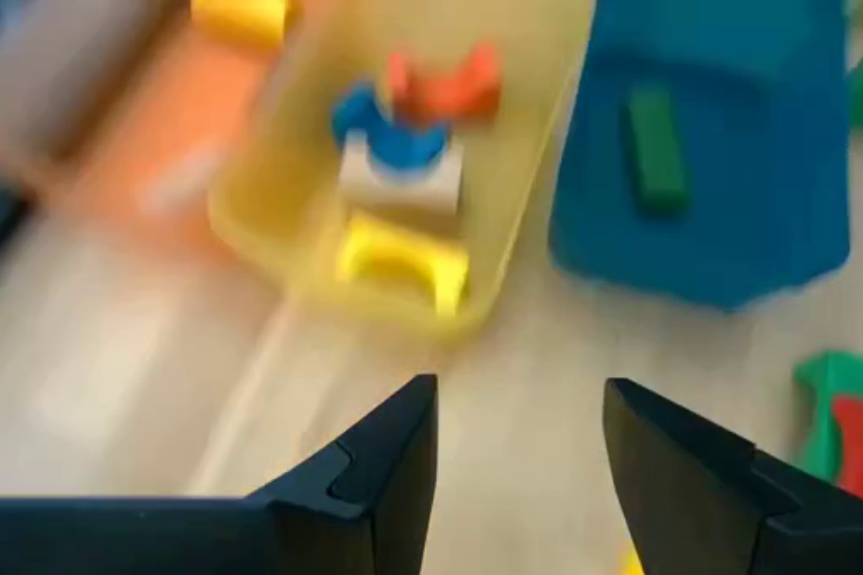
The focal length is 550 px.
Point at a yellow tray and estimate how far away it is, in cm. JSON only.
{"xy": [278, 216], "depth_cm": 28.3}
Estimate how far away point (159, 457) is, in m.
0.253
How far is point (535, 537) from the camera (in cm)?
24.5
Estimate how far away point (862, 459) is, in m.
0.213
